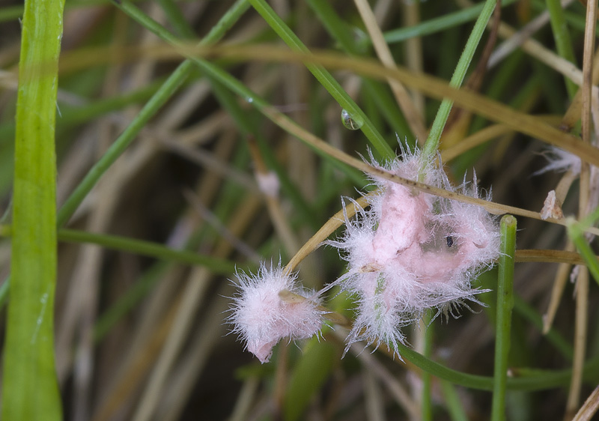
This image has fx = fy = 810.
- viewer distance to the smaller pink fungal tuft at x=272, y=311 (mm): 49
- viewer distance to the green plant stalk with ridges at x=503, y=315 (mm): 52
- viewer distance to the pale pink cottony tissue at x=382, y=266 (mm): 49
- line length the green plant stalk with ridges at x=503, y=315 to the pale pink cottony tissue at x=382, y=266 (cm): 1
